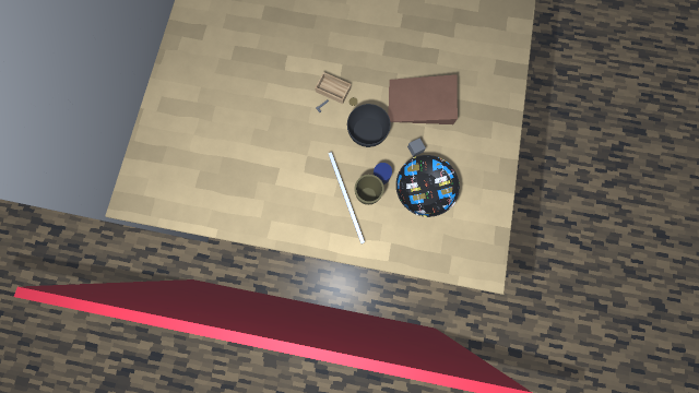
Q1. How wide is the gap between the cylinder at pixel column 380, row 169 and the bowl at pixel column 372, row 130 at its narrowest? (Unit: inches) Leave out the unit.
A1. 2

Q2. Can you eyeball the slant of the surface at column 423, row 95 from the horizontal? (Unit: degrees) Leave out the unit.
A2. 13

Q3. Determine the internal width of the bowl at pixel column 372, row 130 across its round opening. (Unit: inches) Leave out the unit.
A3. 4

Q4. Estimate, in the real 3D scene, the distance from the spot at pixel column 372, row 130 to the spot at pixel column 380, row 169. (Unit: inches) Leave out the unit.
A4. 5

